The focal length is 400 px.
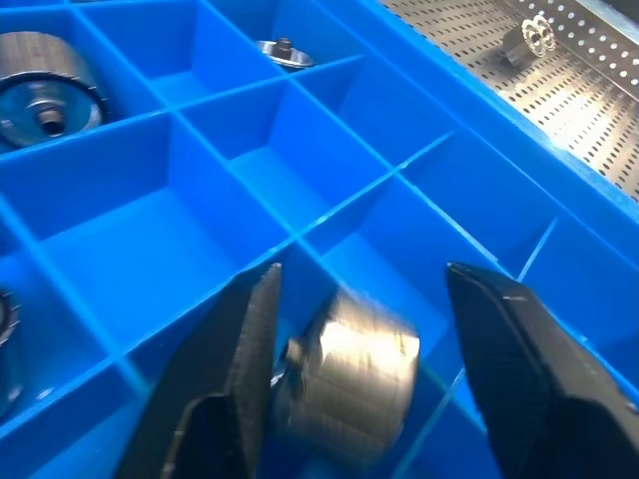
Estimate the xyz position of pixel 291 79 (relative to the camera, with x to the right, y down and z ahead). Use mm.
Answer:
(-10, -63, 151)

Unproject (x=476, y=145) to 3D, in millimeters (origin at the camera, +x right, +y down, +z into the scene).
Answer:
(67, -41, 164)

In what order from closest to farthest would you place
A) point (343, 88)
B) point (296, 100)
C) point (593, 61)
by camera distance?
point (296, 100), point (343, 88), point (593, 61)

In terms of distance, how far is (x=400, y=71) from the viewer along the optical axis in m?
0.172

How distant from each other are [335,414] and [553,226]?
0.413ft

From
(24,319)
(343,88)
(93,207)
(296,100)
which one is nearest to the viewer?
(24,319)

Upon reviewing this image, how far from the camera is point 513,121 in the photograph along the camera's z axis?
154 mm

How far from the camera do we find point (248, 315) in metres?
0.076

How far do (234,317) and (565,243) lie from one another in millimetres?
142

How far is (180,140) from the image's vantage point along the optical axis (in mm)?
126

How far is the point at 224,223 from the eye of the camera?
0.134m

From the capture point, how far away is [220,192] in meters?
0.127

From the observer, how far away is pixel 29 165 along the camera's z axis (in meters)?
0.100

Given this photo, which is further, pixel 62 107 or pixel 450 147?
pixel 450 147

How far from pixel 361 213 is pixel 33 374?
0.368 feet

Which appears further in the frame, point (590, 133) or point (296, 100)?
point (590, 133)

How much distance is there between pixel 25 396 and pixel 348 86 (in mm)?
171

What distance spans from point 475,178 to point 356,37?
84mm

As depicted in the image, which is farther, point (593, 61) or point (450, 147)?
point (593, 61)

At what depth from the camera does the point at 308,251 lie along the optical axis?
0.110m

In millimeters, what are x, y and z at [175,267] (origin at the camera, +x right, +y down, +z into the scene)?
(-48, 9, 133)

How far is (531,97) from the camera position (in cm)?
36.2

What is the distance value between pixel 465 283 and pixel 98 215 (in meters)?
0.117
